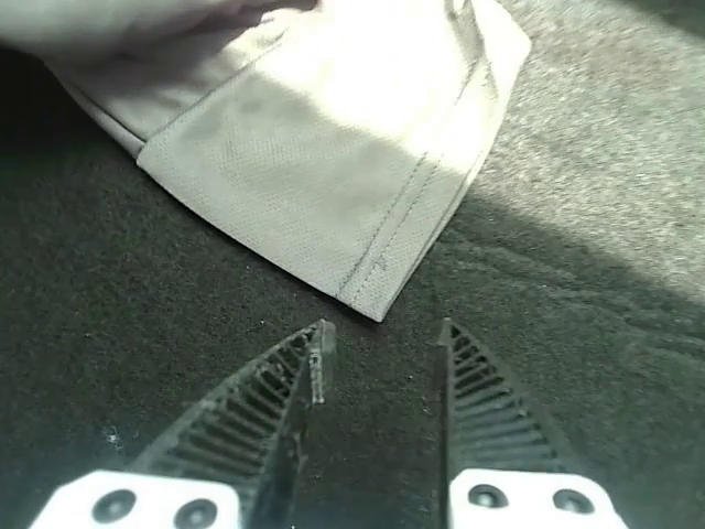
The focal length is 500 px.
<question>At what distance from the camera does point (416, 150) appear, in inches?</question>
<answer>Its depth is about 7.1 in.</answer>
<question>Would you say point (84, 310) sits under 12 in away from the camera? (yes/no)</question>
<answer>Yes.</answer>
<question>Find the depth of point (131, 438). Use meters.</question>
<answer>It's roughly 0.184 m from the lens.</answer>
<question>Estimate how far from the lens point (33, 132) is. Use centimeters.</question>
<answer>18.3 cm, roughly.</answer>
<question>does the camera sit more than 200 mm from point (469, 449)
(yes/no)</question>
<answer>No.</answer>
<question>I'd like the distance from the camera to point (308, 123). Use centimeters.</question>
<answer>It's 18.3 cm away.</answer>
